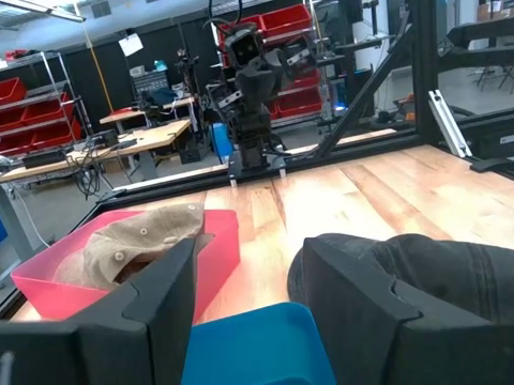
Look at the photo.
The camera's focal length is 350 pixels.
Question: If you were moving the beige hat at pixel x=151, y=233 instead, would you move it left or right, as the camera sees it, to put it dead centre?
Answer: right

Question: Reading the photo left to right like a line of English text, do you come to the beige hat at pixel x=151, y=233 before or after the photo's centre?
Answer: before

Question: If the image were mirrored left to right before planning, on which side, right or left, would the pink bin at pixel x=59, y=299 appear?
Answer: right

